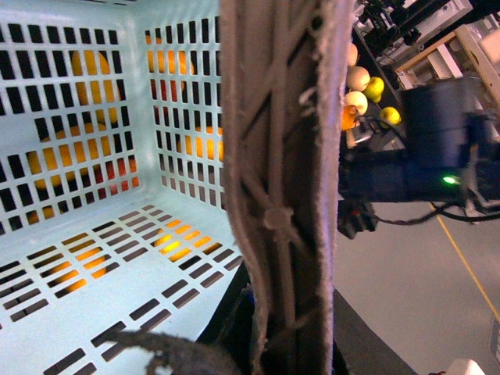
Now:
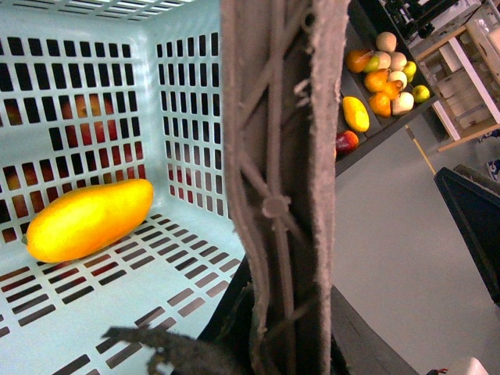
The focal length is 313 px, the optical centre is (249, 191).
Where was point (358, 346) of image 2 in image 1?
on the gripper
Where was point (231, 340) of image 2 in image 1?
on the gripper
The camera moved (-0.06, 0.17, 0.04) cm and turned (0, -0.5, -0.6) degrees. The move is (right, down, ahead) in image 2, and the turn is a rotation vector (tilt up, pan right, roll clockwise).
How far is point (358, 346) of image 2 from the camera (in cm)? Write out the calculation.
Same point in image 1: it moves with the camera, so can't triangulate
Depth by eye ~ 6.6 cm
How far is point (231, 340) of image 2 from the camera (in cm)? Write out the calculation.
Same point in image 1: it moves with the camera, so can't triangulate
Depth by eye ~ 6.9 cm
